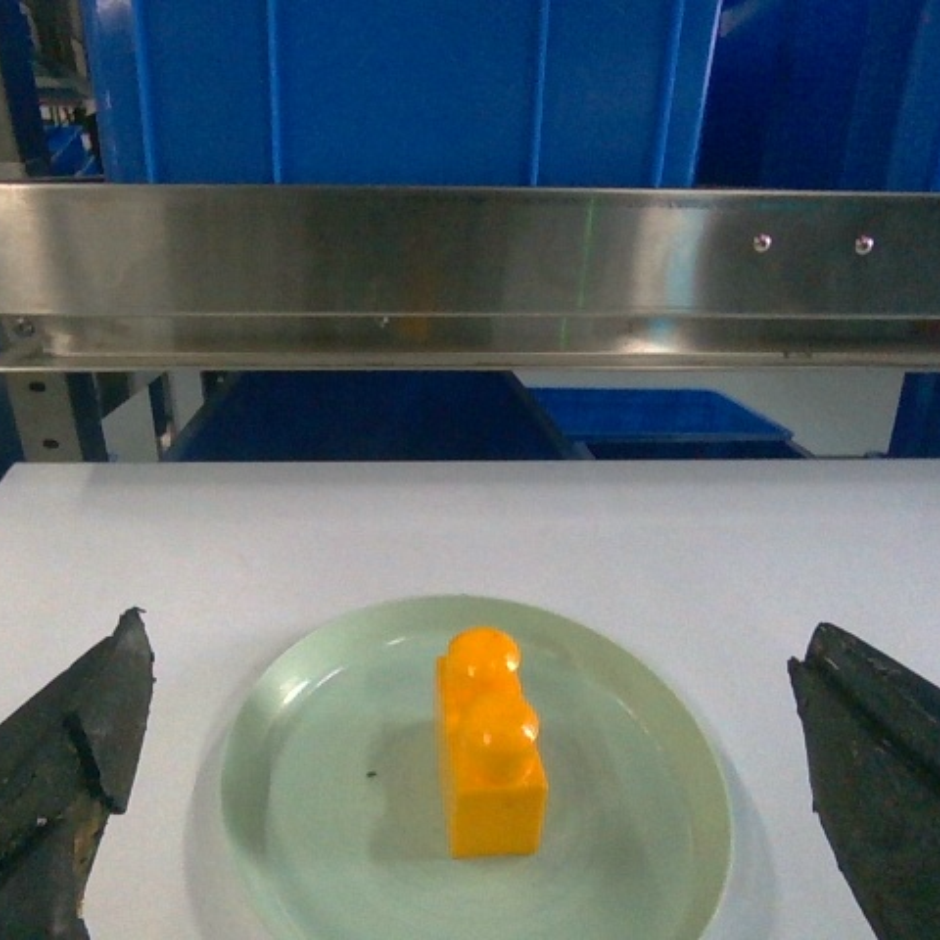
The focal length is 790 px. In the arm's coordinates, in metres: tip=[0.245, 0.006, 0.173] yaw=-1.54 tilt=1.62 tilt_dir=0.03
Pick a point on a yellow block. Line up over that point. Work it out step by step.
Yellow block: at (490, 745)
Where the gripper would land: below the image
Offset right in the image ~ 0.022 m
Offset up in the image ~ 0.109 m
Image right, in the arm's axes = (cos(yaw), sin(yaw)) = (cos(-1.54), sin(-1.54)) = (0.031, -1.000)
Image up, in the arm's axes = (-sin(yaw), cos(yaw)) = (1.000, 0.031)
Move = offset right * image right + offset up * image up = 0.022 * (0.031, -1.000) + 0.109 * (1.000, 0.031) = (0.110, -0.019) m
Target = tip + move = (0.245, 0.006) + (0.110, -0.019) = (0.355, -0.013) m
Distance to move = sqrt(0.110**2 + (-0.019)**2) = 0.112 m
Lined up before moving (within 0.02 m)? 0.112 >= 0.02, so no
